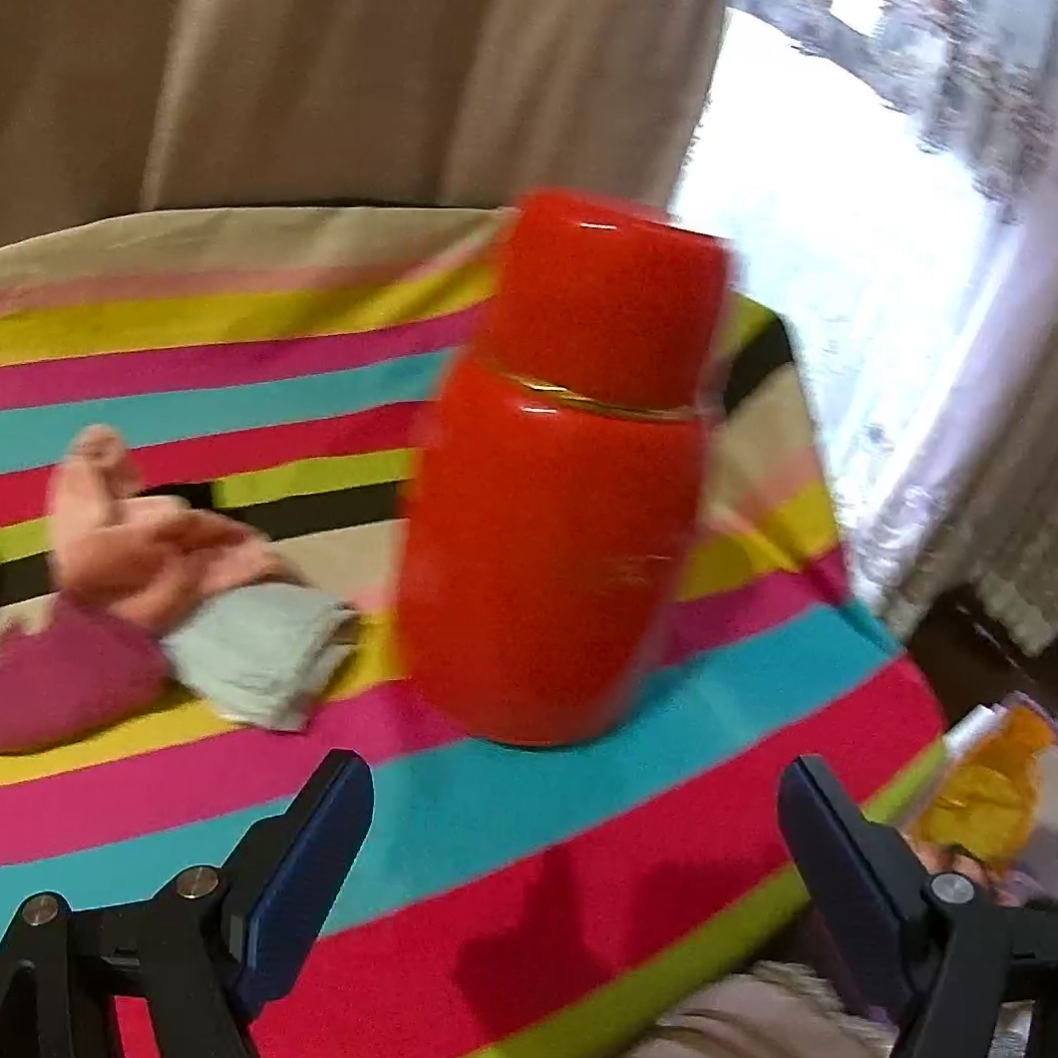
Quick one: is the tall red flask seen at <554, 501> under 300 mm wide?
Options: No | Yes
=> Yes
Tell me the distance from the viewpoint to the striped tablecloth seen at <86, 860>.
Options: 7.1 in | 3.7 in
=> 7.1 in
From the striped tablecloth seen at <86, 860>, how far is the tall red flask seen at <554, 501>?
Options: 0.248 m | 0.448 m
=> 0.248 m
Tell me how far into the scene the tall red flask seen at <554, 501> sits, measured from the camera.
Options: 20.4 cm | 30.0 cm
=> 20.4 cm
